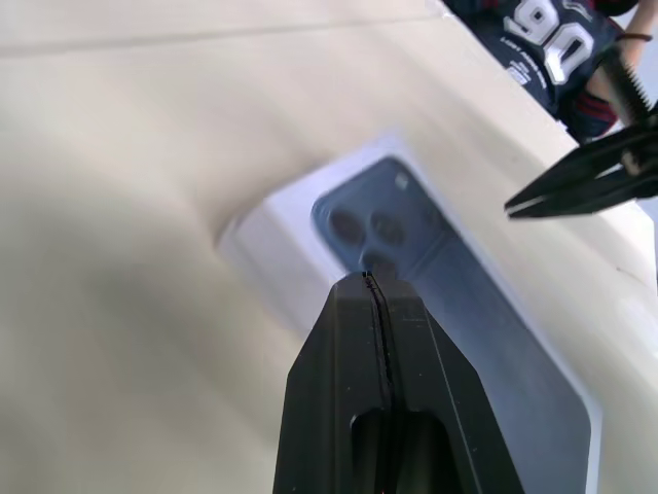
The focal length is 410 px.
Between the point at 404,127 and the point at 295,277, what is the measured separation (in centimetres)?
19.9

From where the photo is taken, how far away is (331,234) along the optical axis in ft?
0.471

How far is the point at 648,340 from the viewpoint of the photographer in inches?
12.82

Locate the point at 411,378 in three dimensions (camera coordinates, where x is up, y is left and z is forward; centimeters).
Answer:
(-1.9, -1.2, 6.1)

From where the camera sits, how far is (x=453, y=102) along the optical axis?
0.375m

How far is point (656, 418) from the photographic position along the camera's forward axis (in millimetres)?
267

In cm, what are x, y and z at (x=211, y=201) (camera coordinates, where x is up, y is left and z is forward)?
(2.1, 5.1, 17.5)

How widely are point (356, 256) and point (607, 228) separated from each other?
38.6 centimetres

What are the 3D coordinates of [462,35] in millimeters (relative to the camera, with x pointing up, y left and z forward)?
(279, -174, 523)

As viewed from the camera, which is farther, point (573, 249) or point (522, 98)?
point (522, 98)

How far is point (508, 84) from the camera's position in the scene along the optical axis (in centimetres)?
50.7

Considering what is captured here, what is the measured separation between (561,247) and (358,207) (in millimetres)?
253

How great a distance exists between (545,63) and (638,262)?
0.627 metres

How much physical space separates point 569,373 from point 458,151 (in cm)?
19.2

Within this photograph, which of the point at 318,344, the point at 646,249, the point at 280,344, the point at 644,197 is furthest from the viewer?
the point at 646,249

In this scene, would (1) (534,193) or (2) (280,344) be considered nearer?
(2) (280,344)

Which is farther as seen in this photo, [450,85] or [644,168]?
[450,85]

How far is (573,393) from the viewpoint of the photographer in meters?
0.186

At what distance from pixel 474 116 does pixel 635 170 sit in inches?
8.23

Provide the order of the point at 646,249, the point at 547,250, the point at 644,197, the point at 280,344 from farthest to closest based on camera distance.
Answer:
the point at 646,249
the point at 547,250
the point at 644,197
the point at 280,344

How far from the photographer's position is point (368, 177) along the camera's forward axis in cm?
17.2

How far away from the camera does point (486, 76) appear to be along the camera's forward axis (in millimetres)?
477

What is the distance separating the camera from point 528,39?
33.26 inches
